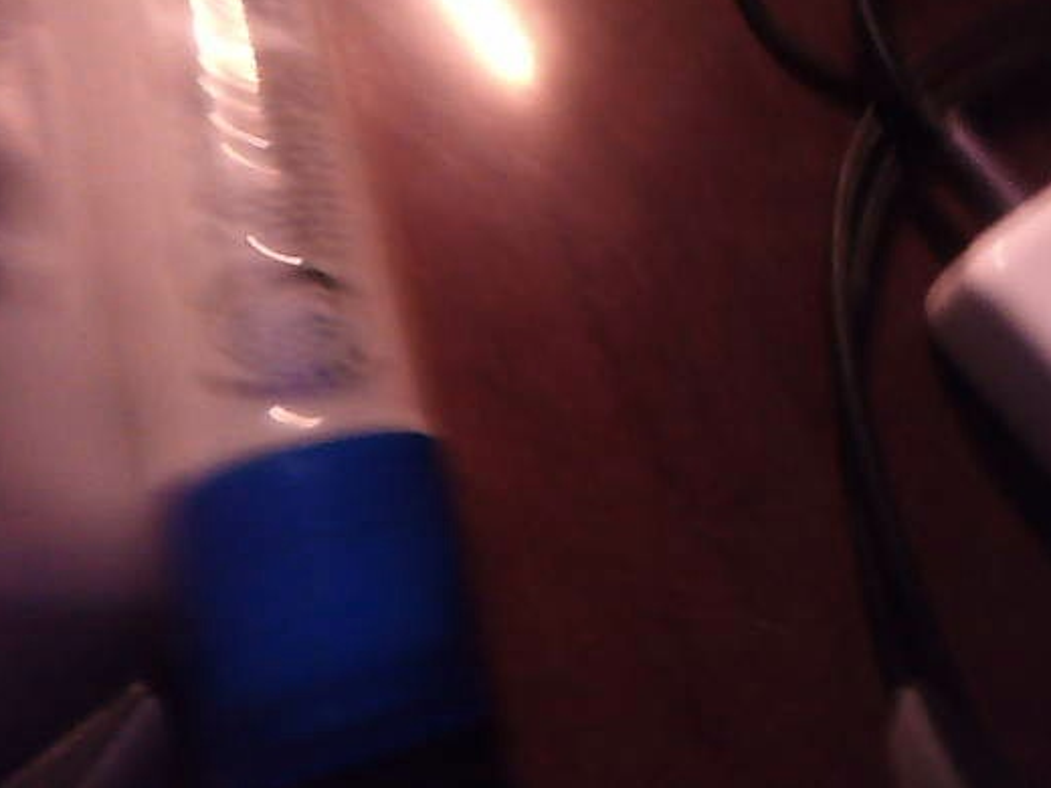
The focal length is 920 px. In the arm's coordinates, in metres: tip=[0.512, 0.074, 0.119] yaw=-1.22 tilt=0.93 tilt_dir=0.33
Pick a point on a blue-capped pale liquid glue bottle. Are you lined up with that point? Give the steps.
Blue-capped pale liquid glue bottle: pixel (263, 467)
Spot straight below the gripper: (549, 702)
Gap right in the picture ≈ -0.038 m
Gap up in the picture ≈ 0.028 m
Picture right, in the arm's axes = (cos(yaw), sin(yaw)) = (cos(-1.22), sin(-1.22)) = (0.344, -0.939)
Picture up, in the arm's axes = (-sin(yaw), cos(yaw)) = (0.939, 0.344)
Move = gap right · picture right + gap up · picture up = -0.038 · (0.344, -0.939) + 0.028 · (0.939, 0.344) = (0.013, 0.045) m
Goal = tip + move = (0.512, 0.074) + (0.013, 0.045) = (0.525, 0.119) m
Length of the move = √(0.013² + 0.045²) = 0.047 m
Lined up (within 0.02 m)? 0.047 ≥ 0.02, so no
